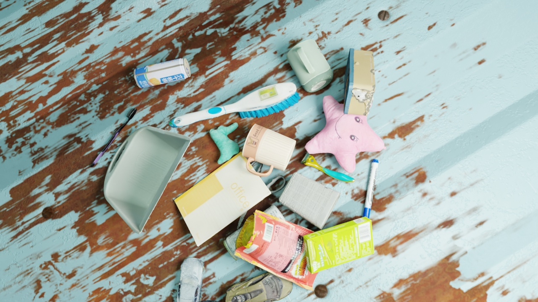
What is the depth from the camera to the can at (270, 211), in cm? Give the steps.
Opposite edges: (228, 252), (278, 209)
Real size across the line of sight ~ 15.3 cm
Size in the image = sqrt((278 - 228)**2 + (252 - 209)**2) = 66 px
Focal length ~ 390 px
Depth = focal length * real size / size in the image = 390 * 15.3 / 66 = 90.4 cm
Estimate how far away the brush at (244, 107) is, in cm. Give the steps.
Opposite edges: (171, 126), (296, 88)
Real size across the line of sight ~ 31.5 cm
Size in the image = sqrt((296 - 171)**2 + (126 - 88)**2) = 131 px
Depth = focal length * real size / size in the image = 390 * 31.5 / 131 = 93.8 cm
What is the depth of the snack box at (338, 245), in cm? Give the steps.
Opposite edges: (306, 255), (372, 234)
Real size across the line of sight ~ 15.1 cm
Size in the image = sqrt((372 - 306)**2 + (255 - 234)**2) = 69 px
Depth = focal length * real size / size in the image = 390 * 15.1 / 69 = 85.3 cm
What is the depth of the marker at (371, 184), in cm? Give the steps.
Opposite edges: (375, 158), (366, 216)
Real size across the line of sight ~ 13.8 cm
Size in the image = sqrt((375 - 366)**2 + (216 - 158)**2) = 59 px
Depth = focal length * real size / size in the image = 390 * 13.8 / 59 = 91.2 cm
